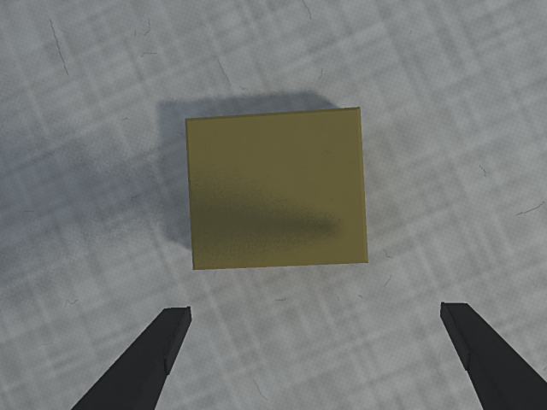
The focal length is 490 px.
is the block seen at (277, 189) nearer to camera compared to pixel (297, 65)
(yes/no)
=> yes
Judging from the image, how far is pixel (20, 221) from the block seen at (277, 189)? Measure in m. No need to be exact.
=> 0.12 m
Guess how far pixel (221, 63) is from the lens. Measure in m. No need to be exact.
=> 0.21 m
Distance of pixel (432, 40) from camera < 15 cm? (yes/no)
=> no
